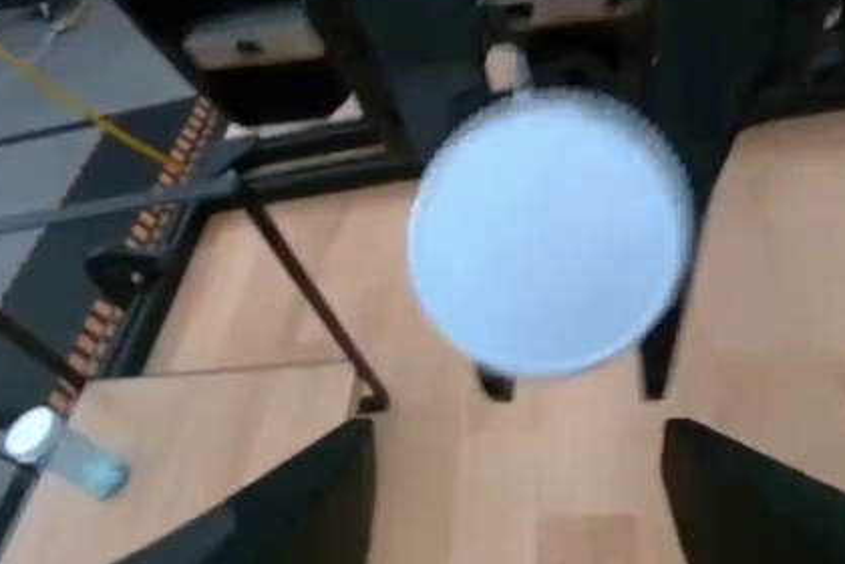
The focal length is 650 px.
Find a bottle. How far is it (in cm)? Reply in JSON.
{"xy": [47, 446], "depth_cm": 32.0}
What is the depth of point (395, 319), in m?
0.441
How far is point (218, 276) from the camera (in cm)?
52.0
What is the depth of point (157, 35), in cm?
14.0
